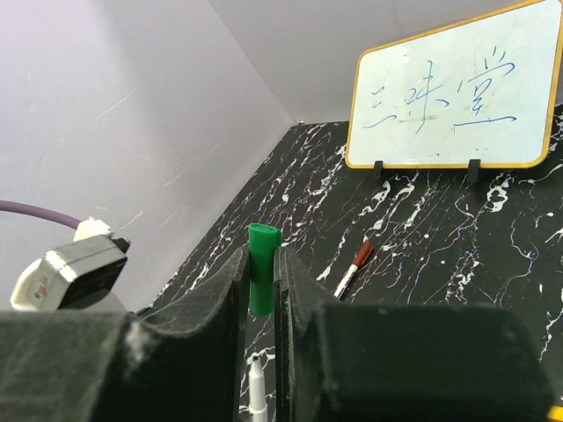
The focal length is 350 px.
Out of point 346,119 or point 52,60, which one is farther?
point 346,119

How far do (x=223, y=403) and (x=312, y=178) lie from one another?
0.65 metres

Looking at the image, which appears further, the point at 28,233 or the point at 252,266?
the point at 28,233

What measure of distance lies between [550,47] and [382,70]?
23.4 centimetres

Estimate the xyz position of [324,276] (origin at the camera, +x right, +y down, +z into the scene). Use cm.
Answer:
(6.3, 9.3, 51.9)

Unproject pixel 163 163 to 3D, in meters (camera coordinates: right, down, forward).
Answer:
(-0.263, -0.111, 0.764)

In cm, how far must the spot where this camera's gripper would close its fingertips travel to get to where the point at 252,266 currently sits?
0.8

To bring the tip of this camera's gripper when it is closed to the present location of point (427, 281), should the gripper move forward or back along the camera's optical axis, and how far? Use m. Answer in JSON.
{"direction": "forward", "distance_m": 0.270}

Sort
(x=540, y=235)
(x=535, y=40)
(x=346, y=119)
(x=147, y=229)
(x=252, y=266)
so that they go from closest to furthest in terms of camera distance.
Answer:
(x=252, y=266) → (x=540, y=235) → (x=535, y=40) → (x=147, y=229) → (x=346, y=119)

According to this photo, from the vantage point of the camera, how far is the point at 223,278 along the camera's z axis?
0.337ft

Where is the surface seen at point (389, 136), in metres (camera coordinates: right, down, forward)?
(0.173, -0.126, 0.559)

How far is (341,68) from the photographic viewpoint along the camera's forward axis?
0.70 meters

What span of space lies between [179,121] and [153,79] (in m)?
0.10

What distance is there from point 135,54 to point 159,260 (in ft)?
1.44

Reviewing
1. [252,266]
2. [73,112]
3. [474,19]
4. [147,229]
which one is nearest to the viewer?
[252,266]

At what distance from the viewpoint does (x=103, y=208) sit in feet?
2.31

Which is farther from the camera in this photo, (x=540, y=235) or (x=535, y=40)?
(x=535, y=40)

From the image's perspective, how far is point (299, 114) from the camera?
909mm

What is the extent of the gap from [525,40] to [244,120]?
0.59 m

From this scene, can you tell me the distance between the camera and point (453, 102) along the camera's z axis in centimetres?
48.8

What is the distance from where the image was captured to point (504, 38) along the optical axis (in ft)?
1.46

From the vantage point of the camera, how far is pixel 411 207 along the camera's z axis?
1.670 ft

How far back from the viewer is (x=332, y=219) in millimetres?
593

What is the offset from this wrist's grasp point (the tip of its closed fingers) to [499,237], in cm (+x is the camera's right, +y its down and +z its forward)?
(26.3, 1.1, 25.3)

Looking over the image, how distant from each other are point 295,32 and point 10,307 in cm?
75.9

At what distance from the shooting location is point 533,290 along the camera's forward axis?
1.138 ft

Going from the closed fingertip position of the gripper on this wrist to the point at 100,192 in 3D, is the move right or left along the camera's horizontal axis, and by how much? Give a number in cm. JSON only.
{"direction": "left", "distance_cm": 36.0}
